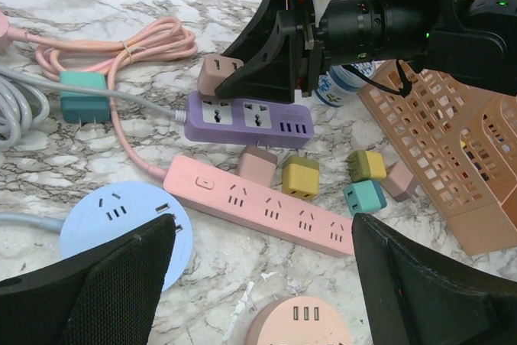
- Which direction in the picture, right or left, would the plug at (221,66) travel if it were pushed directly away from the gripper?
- left
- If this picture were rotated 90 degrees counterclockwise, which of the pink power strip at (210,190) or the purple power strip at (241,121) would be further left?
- the purple power strip
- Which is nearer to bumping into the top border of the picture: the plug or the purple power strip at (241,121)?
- the plug
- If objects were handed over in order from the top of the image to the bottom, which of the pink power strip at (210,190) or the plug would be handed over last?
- the pink power strip
